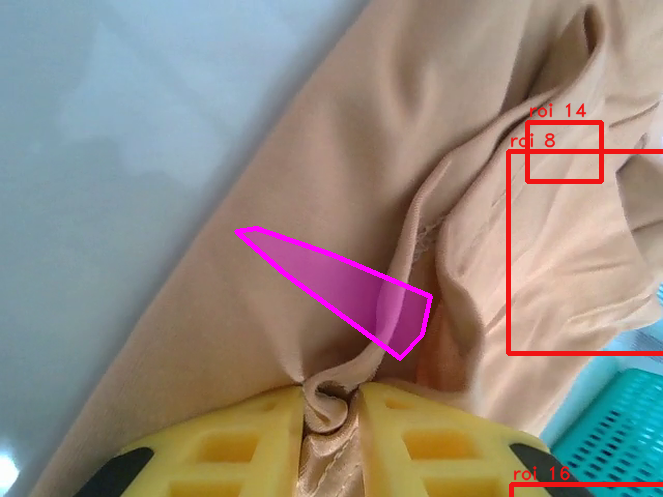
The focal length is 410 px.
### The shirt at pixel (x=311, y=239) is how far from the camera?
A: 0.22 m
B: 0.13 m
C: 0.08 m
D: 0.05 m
C: 0.08 m

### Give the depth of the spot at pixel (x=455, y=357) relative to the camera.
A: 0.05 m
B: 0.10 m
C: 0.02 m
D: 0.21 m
B: 0.10 m

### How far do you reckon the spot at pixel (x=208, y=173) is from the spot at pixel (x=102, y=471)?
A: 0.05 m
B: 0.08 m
A: 0.05 m

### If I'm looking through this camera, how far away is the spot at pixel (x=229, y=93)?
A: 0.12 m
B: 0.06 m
B: 0.06 m

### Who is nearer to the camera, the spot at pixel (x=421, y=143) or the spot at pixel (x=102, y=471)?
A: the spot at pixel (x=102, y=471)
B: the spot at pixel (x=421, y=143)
A: the spot at pixel (x=102, y=471)

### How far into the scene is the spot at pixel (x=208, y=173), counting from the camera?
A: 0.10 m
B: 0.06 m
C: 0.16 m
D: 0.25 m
B: 0.06 m

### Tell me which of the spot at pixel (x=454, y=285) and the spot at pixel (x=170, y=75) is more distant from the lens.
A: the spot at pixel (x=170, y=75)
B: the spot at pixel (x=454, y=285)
B: the spot at pixel (x=454, y=285)

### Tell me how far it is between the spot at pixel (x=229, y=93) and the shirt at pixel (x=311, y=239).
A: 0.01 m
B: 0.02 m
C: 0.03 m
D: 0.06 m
C: 0.03 m

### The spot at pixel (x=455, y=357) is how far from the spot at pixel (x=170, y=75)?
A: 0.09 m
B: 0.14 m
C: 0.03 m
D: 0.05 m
A: 0.09 m

